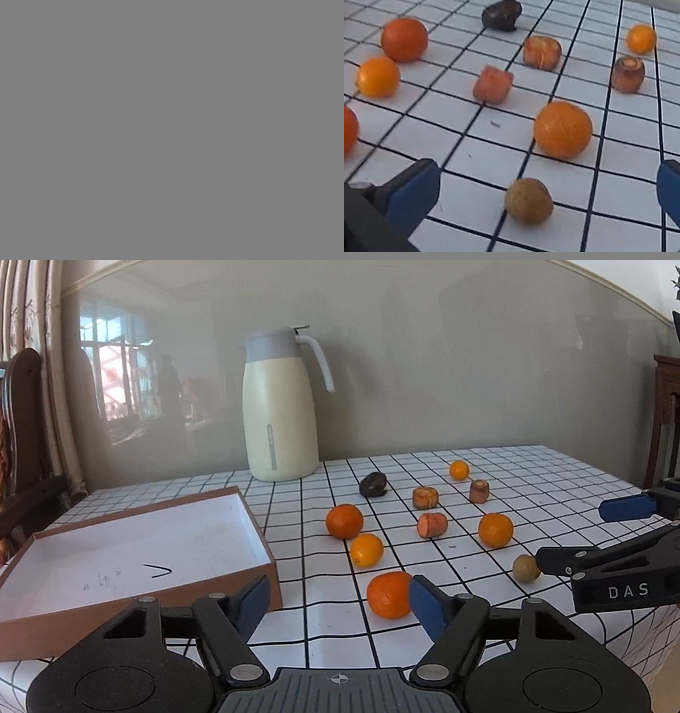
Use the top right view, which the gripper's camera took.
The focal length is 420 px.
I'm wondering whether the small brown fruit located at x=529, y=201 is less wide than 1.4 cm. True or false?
false
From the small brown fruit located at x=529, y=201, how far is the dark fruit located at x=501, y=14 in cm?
25.4 cm
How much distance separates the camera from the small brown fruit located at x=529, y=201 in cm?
20.9 cm
